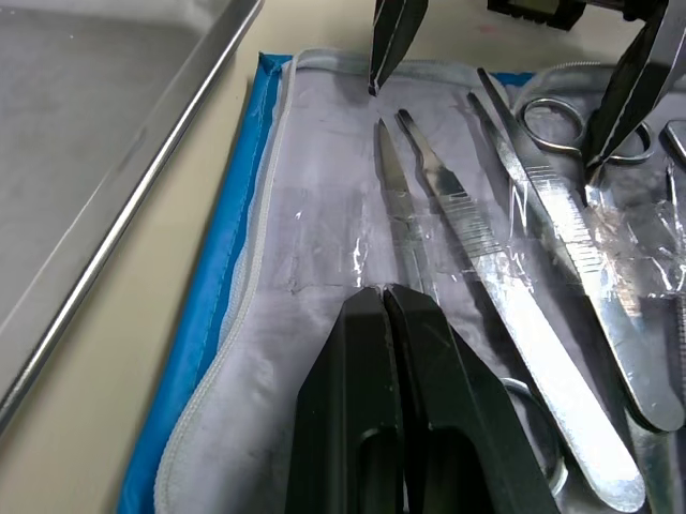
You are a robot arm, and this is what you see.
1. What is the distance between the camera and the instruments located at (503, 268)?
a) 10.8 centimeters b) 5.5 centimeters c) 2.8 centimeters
a) 10.8 centimeters
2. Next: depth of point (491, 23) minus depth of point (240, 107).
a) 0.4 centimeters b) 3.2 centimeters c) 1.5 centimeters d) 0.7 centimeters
b) 3.2 centimeters
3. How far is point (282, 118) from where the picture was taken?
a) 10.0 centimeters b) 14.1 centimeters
b) 14.1 centimeters
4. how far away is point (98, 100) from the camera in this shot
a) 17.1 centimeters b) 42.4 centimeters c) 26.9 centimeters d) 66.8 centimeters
a) 17.1 centimeters
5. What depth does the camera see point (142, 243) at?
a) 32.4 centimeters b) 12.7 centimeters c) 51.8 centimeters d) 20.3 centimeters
b) 12.7 centimeters
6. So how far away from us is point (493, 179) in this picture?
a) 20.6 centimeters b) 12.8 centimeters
b) 12.8 centimeters
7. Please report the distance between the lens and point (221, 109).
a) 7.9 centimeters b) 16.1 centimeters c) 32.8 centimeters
b) 16.1 centimeters
